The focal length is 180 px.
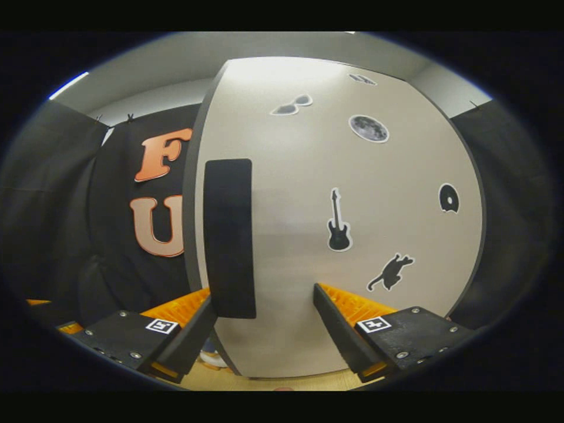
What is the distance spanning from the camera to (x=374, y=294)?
0.167 metres

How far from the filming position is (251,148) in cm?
17.0

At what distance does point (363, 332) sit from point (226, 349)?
0.185 meters

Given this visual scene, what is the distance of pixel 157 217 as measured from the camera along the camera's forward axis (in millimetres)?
657

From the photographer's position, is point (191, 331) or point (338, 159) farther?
point (338, 159)

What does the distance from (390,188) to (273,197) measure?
0.463 feet

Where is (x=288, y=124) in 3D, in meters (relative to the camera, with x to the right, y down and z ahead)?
(0.009, -0.112, 0.178)

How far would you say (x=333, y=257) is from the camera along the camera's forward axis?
16.8 cm

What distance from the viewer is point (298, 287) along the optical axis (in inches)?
6.40

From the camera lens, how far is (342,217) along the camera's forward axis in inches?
6.75

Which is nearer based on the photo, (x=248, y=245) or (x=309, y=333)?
(x=248, y=245)

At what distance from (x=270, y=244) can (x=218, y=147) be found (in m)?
0.124

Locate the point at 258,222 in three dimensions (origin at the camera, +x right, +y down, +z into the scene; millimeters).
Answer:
(-22, 12, 163)

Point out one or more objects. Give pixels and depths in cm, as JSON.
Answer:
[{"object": "black upright handle", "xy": [230, 238], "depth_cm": 11.2}]

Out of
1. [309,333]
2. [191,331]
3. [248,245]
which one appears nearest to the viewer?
[191,331]

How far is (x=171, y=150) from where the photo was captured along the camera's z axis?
67.2 centimetres

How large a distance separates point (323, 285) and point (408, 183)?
18.3cm

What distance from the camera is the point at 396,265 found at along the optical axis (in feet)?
0.565
